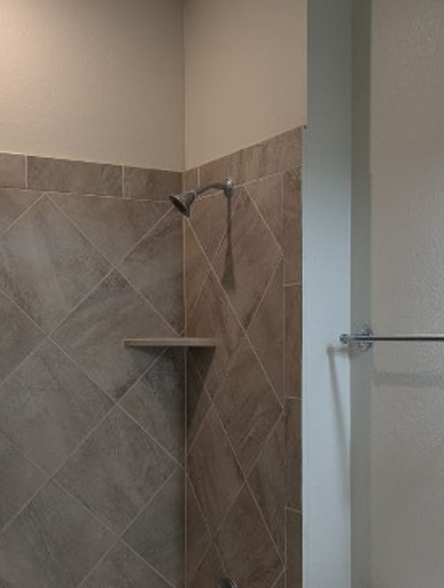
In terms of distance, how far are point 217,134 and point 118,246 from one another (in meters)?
0.51

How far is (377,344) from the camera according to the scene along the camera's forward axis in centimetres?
255

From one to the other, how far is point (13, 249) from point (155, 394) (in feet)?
2.25

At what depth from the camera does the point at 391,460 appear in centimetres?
246

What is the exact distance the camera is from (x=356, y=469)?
8.58 feet

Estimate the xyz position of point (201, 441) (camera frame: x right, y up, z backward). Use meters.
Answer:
(-0.07, -0.51, -3.11)

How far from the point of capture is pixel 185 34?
3.34 m

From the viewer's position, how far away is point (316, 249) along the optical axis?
263 cm

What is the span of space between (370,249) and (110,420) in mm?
1112

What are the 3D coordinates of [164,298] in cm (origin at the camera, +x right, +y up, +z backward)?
(-20, -2, -325)

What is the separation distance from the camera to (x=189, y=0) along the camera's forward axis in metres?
3.33

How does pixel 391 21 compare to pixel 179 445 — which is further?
pixel 179 445

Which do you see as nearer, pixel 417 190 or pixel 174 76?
pixel 417 190

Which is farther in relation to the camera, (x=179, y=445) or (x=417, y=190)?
(x=179, y=445)

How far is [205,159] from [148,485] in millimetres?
1158

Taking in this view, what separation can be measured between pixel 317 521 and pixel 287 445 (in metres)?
0.24

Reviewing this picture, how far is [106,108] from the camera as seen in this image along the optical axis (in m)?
3.19

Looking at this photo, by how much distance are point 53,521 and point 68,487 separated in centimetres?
12

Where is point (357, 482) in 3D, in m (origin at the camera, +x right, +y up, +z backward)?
(0.40, -0.56, -2.61)

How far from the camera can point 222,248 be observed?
302cm

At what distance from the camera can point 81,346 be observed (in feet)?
10.1
